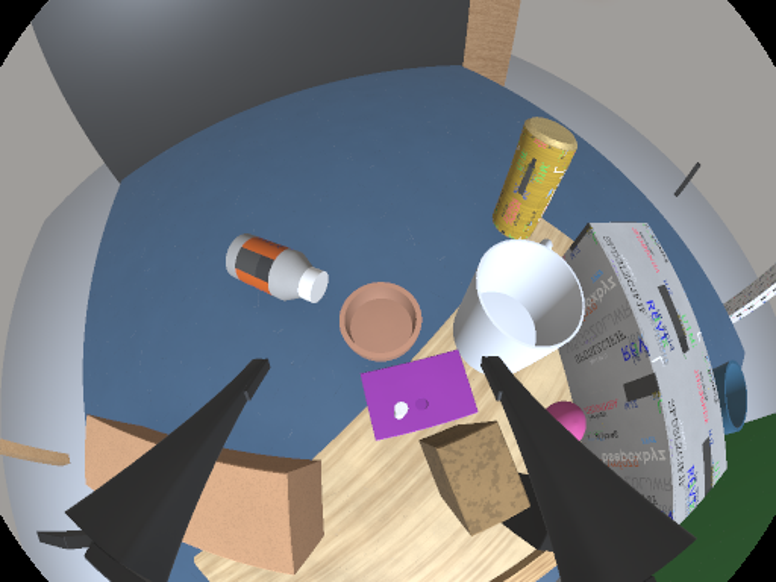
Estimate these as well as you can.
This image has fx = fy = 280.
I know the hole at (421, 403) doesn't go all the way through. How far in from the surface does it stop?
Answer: 0.8 cm
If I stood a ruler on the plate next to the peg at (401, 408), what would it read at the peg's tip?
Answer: 7.0 cm
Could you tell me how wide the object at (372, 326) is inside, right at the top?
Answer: 6.0 cm
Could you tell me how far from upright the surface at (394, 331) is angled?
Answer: 90°
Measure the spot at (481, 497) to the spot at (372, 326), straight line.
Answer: 17.0 cm
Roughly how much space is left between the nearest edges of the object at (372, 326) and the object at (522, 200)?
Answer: 13.8 cm
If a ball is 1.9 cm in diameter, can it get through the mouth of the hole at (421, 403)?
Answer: no
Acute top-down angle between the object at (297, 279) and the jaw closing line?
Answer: 24°
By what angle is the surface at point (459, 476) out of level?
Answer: 1°
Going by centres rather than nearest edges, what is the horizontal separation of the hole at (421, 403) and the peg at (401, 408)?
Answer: 2.0 cm
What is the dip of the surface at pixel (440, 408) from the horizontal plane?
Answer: 0°
